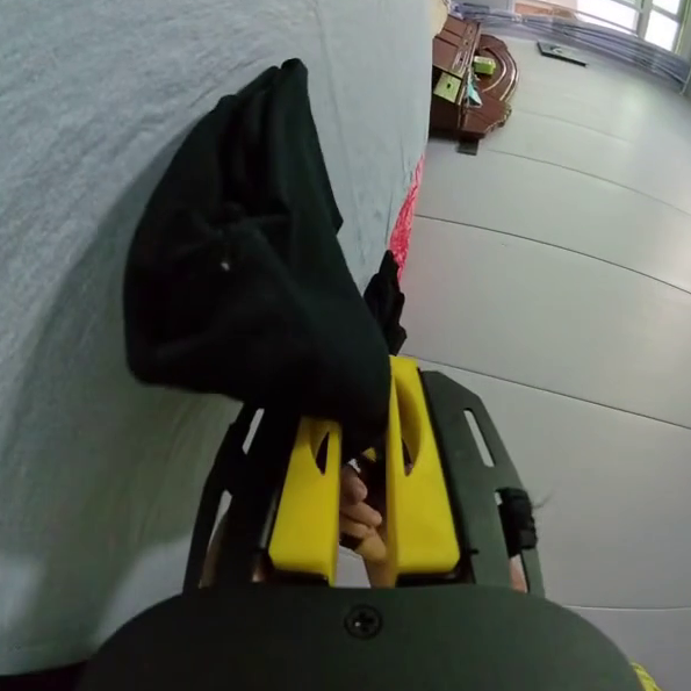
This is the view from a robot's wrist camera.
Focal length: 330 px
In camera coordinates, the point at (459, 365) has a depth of 974 millimeters.
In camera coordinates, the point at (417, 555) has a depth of 59 millimeters.
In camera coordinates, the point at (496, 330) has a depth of 989 millimeters.
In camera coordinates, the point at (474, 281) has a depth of 1082 millimeters.
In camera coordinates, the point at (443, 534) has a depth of 63 millimeters.
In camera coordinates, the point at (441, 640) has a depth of 38 millimeters.
